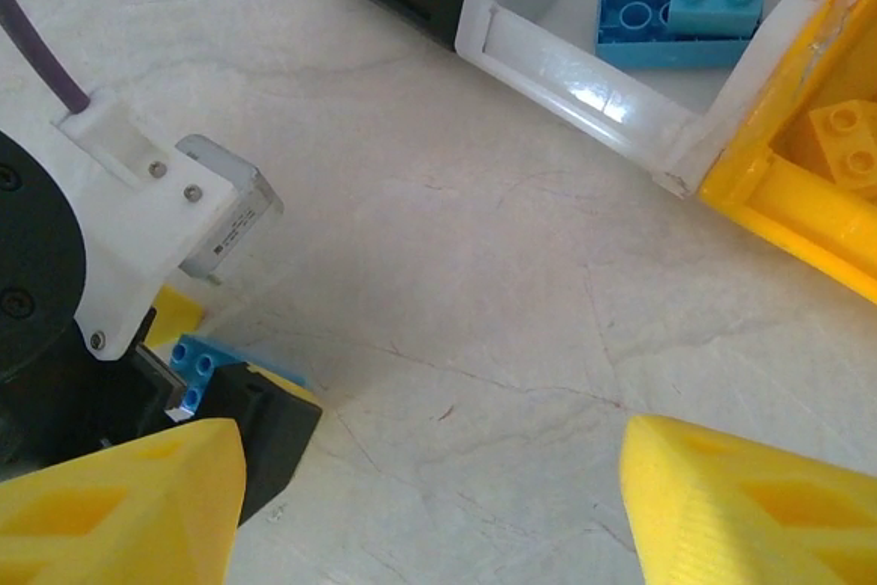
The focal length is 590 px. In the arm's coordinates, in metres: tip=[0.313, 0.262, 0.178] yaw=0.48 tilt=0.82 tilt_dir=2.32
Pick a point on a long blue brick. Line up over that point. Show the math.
Long blue brick: pixel (633, 38)
Spot straight below the gripper: (543, 432)
Offset right in the image ≈ 0.054 m
Offset up in the image ≈ 0.158 m
Image right, in the arm's axes = (cos(yaw), sin(yaw)) = (cos(0.48), sin(0.48)) = (0.887, 0.462)
Image up, in the arm's axes = (-sin(yaw), cos(yaw)) = (-0.462, 0.887)
Move = offset right · image right + offset up · image up = 0.054 · (0.887, 0.462) + 0.158 · (-0.462, 0.887) = (-0.025, 0.165) m
New position = tip + move = (0.313, 0.262) + (-0.025, 0.165) = (0.288, 0.427) m
Length of the move = √((-0.025)² + 0.165²) = 0.167 m
Lined up already (within 0.02 m)? 0.167 ≥ 0.02, so no
